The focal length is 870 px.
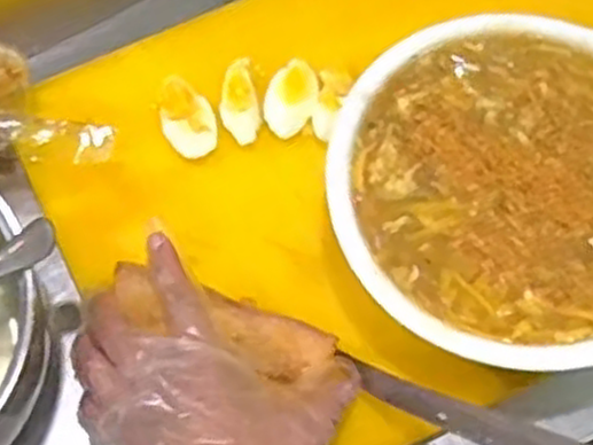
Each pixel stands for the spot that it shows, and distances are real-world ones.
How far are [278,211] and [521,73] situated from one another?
0.158 metres

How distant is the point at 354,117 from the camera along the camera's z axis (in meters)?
0.488

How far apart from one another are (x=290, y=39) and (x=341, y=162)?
13.8cm

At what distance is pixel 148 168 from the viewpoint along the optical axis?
533mm

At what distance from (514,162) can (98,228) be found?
0.790 feet

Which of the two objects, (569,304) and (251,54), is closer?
(569,304)

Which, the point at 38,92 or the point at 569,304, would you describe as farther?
the point at 38,92

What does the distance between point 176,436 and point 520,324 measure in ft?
0.594

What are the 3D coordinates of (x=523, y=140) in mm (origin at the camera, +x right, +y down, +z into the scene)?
(122, -44, 489)

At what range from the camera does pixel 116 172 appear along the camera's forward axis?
531 millimetres

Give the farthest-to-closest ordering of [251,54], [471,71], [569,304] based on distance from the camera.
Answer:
[251,54], [471,71], [569,304]

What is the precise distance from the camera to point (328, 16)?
0.590 metres

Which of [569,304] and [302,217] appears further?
[302,217]

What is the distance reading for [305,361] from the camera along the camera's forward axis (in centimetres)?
46.9

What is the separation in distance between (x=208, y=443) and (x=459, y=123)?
0.225 m

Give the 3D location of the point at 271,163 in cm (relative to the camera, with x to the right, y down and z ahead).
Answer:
(-1.6, -3.6, 53.9)

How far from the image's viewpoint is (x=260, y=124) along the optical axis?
545 millimetres

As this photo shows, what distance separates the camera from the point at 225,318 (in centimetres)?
48.0

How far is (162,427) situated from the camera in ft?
1.283

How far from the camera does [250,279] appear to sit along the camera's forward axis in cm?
51.3

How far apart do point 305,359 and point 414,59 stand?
181 millimetres

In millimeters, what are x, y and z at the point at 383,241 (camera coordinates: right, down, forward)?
(45, 10, 460)

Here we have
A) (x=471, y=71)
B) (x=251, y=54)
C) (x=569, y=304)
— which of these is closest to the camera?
(x=569, y=304)
